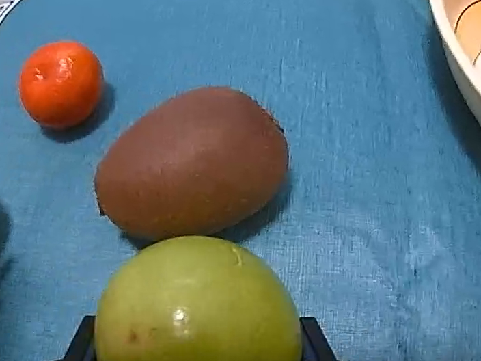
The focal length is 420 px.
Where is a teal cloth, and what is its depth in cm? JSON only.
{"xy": [402, 232], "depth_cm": 13.7}
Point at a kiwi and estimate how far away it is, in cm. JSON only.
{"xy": [201, 162], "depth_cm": 12.3}
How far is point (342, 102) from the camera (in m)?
0.164
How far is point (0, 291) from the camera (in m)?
0.151
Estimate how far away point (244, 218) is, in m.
0.137
